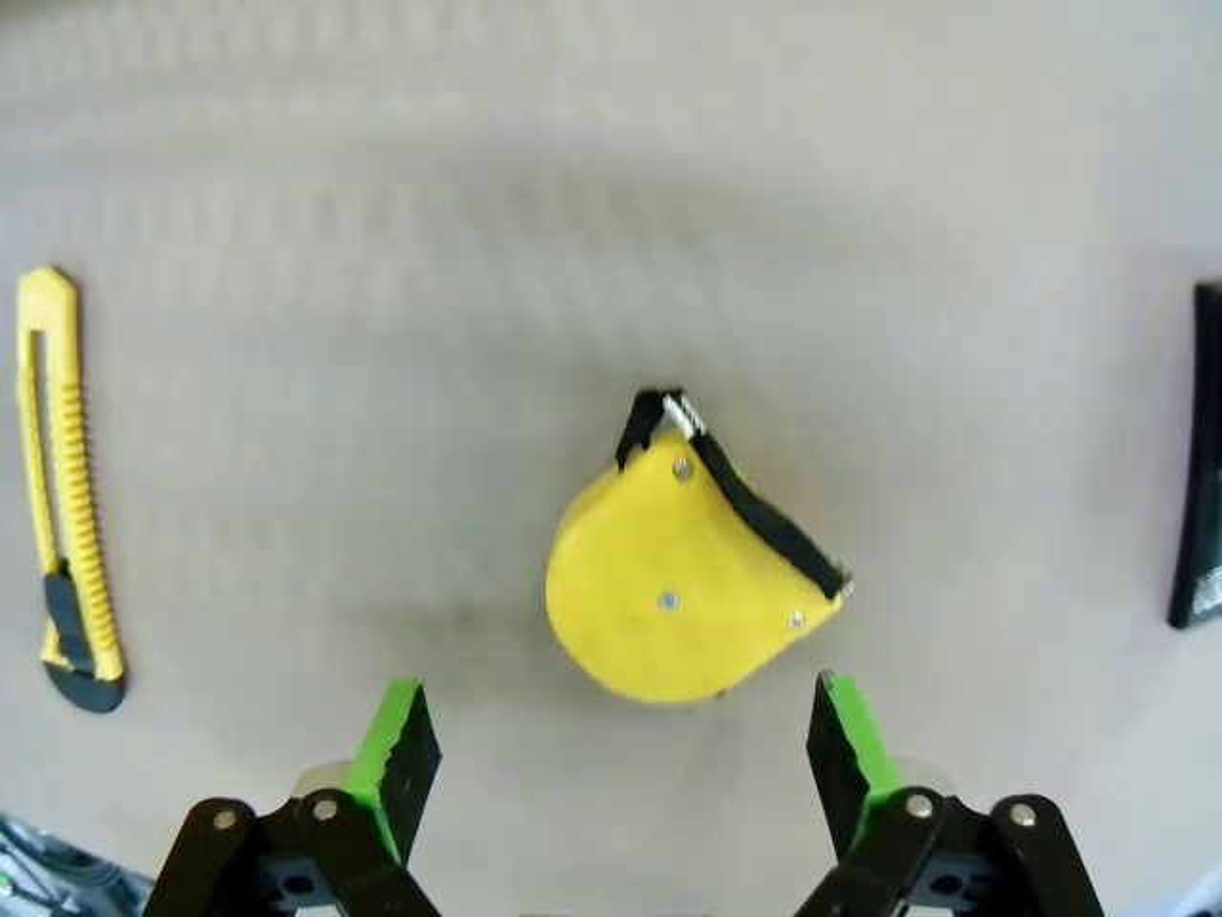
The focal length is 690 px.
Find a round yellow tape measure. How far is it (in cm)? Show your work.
Location: (680, 581)
Endpoints: (569, 654), (749, 491)
Apparent size = √((749 − 569)² + (654 − 491)²) = 243 px
Physical size ≈ 5.5 cm
Distance = focal length × physical size ÷ apparent size = 690 × 5.5 ÷ 243 = 15.6 cm
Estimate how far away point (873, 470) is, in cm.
16.7
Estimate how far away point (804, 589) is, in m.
0.15
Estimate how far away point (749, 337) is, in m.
0.16
